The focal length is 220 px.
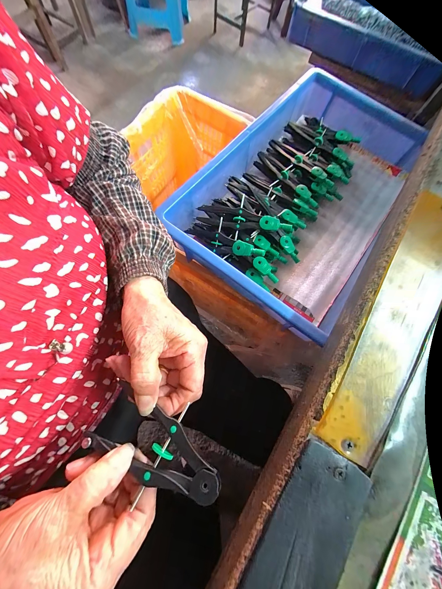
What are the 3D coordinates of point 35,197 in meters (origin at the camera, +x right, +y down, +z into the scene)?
(-0.127, -0.066, 0.150)

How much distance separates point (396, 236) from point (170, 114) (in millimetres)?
519

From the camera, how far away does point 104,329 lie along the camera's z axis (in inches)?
9.50

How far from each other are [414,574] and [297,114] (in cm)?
62.5

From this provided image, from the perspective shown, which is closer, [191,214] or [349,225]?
[191,214]

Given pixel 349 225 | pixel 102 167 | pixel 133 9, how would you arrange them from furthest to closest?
1. pixel 133 9
2. pixel 349 225
3. pixel 102 167

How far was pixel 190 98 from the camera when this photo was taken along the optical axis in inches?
19.29

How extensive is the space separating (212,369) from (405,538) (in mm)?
389

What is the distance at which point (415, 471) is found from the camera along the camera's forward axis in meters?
0.162

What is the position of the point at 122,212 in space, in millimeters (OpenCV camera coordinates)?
(-114, -95, 256)

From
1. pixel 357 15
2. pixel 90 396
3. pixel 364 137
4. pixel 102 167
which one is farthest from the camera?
pixel 357 15

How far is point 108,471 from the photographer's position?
0.486 ft

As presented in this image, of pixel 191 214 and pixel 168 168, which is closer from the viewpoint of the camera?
pixel 191 214

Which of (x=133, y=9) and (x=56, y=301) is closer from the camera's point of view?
(x=56, y=301)

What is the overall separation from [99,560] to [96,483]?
0.039 m

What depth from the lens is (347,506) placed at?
0.148m

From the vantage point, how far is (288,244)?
1.084 feet

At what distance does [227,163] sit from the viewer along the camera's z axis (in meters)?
0.347

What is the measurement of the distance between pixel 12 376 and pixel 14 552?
0.313 ft

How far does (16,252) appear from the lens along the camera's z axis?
145 millimetres

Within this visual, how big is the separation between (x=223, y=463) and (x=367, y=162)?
0.913 m

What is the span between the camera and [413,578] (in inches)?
5.78

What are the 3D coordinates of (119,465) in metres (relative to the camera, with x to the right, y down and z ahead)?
(-0.071, 0.119, 0.154)
